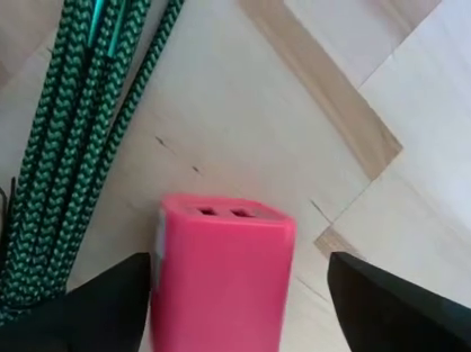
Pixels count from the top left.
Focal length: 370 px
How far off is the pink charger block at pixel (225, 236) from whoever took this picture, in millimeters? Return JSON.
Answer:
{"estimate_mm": 83}
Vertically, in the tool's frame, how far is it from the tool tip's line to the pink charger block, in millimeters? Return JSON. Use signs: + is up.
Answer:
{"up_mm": 20}
